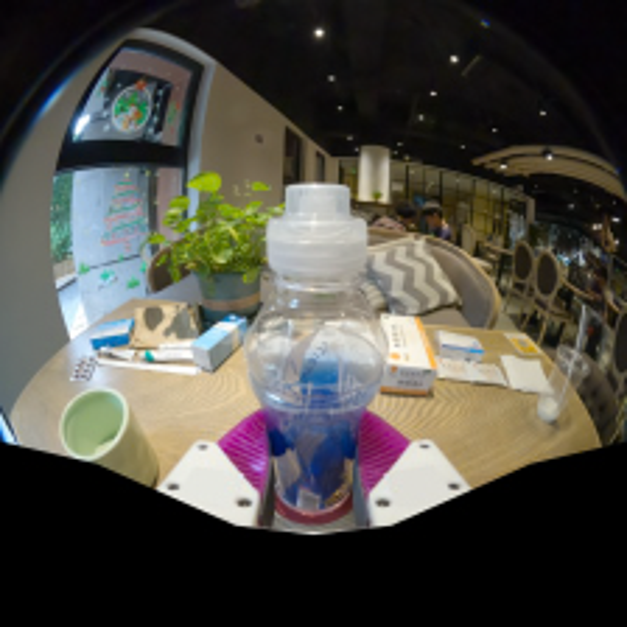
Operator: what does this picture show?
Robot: a gripper is holding a clear plastic bottle over a wooden table with a plant, a cup and some small boxes, in what looks like a cafe.
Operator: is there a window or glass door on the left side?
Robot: yes, there's dark-framed glass on the left.
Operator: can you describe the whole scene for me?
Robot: it's a fisheye view of a wooden table in a cafe-like room with a dark ceiling and small lights. a clear bottle with a blue lower part is held in the gripper, and around it are a leafy plant, a green cup and several small boxes. behind the table there's a seat with a zigzag cushion, and more chairs further back.
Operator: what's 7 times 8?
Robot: it's 56
Operator: Of the box located at (163, 340) and the patterned cushion located at (421, 275), which is a longer way from the camera?
Robot: the patterned cushion
Operator: Can you tell how far the round wooden table located at (197, 407) is from the camera in millimetres?
Robot: approximately 274 millimeters
